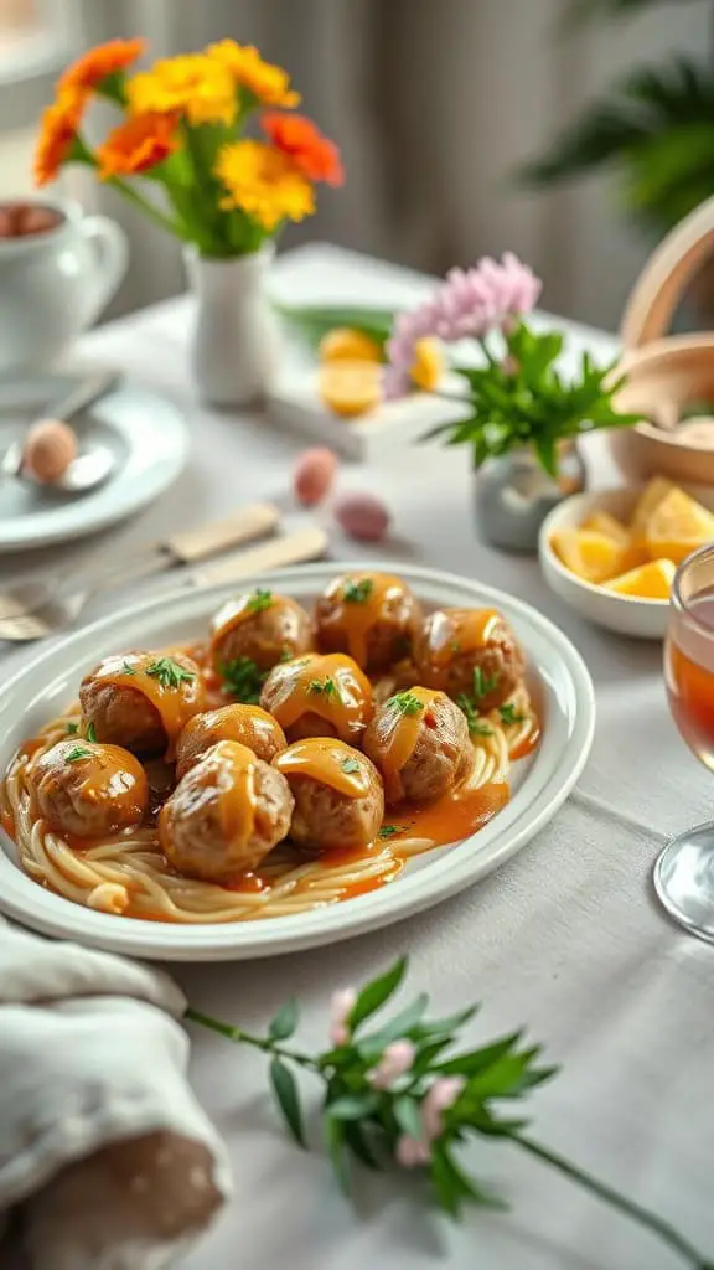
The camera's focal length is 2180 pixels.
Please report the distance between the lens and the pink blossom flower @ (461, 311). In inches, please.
43.1 inches.
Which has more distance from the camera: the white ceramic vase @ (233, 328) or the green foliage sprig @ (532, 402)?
The white ceramic vase.
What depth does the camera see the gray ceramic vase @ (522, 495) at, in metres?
1.089 metres.
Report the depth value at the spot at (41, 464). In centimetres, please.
114.4 centimetres.
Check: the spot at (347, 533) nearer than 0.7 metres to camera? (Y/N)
N.
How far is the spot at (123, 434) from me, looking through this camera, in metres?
1.198 metres.
